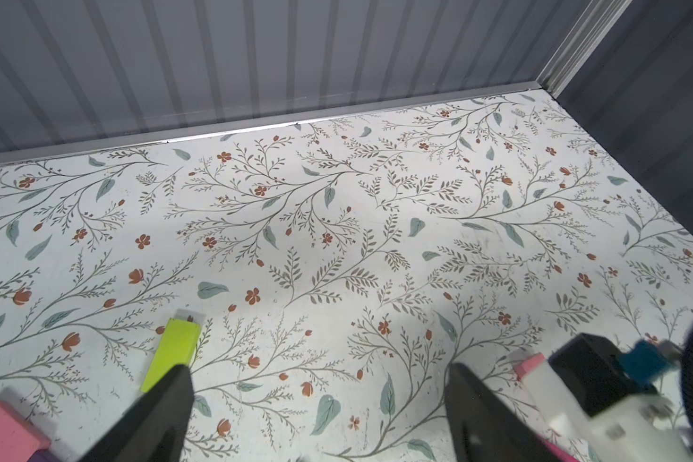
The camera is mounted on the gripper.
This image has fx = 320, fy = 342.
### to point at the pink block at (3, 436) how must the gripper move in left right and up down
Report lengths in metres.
left 0.243 m, down 0.178 m

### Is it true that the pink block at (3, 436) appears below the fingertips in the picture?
yes

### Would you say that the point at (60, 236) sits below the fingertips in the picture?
no

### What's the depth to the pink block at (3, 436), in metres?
about 0.246 m

